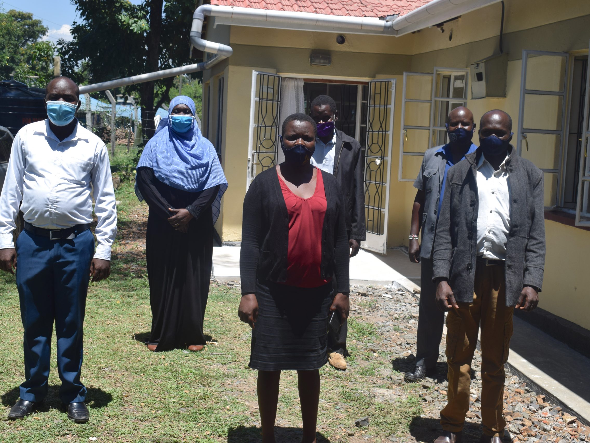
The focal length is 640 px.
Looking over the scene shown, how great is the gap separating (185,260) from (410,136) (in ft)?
17.4

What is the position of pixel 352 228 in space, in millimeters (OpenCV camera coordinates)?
(455, 53, 4992)

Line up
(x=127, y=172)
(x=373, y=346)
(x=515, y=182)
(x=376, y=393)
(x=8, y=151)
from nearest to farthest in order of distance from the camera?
(x=515, y=182)
(x=376, y=393)
(x=373, y=346)
(x=8, y=151)
(x=127, y=172)

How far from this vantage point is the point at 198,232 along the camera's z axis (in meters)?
5.25

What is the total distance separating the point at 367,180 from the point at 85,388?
6582 millimetres

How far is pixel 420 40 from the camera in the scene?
9.56 m

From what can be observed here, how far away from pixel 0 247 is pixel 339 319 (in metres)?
2.03

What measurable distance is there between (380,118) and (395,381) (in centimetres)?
550

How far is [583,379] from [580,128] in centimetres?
266

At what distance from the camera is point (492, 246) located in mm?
3613

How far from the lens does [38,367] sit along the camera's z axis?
3822 mm

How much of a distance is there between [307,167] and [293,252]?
501 mm

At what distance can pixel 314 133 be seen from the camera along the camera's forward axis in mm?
3324

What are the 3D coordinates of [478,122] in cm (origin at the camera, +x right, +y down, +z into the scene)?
(219, -118, 758)

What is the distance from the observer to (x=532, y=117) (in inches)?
261

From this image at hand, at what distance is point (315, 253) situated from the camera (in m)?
3.28

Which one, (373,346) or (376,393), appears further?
(373,346)

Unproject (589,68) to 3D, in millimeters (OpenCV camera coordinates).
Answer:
(2420, -1260, 5227)

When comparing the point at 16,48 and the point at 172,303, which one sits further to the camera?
the point at 16,48

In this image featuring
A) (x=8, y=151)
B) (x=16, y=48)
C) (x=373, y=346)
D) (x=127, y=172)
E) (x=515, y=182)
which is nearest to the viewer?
(x=515, y=182)

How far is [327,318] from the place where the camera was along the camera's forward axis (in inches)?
136

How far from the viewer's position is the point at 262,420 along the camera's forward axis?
344 cm

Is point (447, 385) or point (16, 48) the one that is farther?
point (16, 48)
